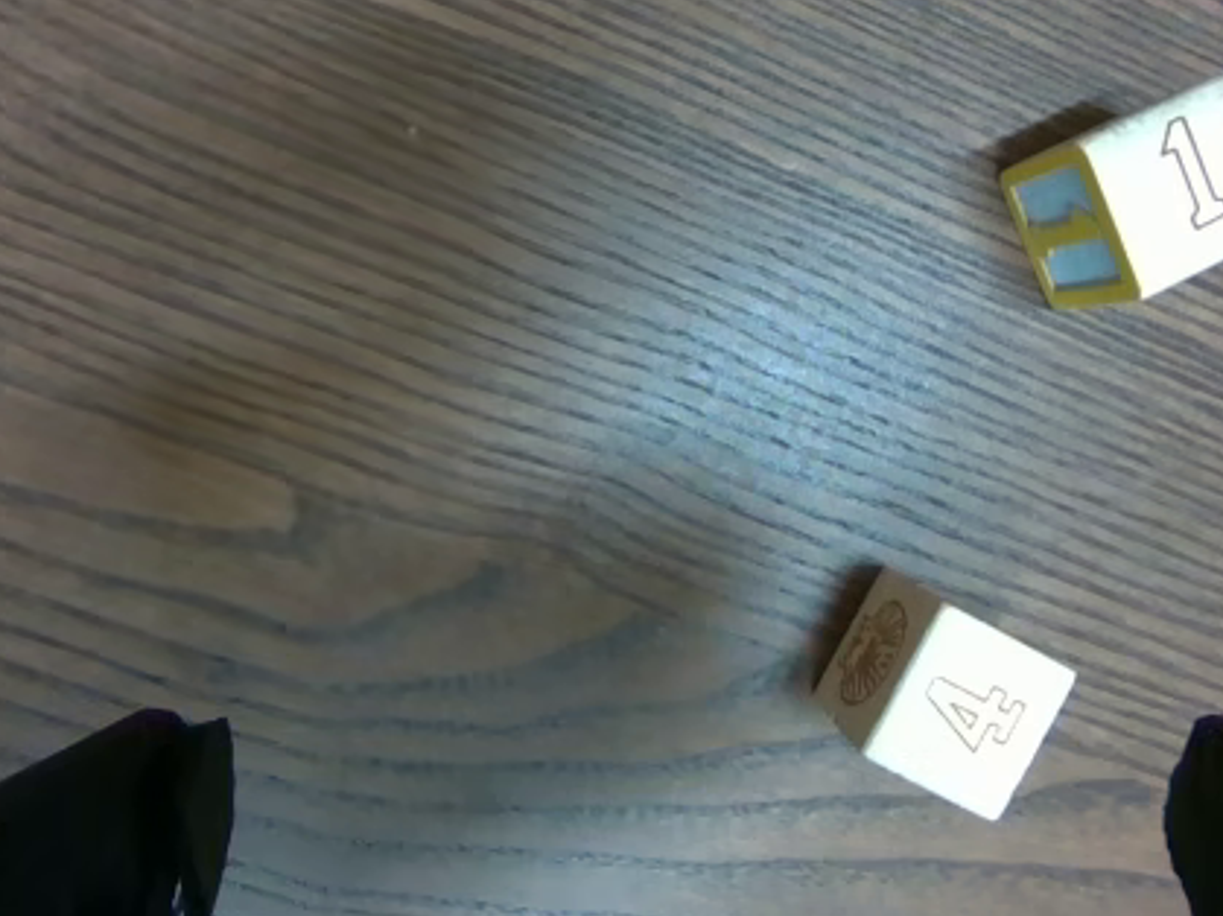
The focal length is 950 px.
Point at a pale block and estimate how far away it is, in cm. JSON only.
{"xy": [941, 695], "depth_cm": 16.3}
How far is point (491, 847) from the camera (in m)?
0.18
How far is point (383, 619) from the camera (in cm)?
17.8
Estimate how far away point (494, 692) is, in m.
0.18
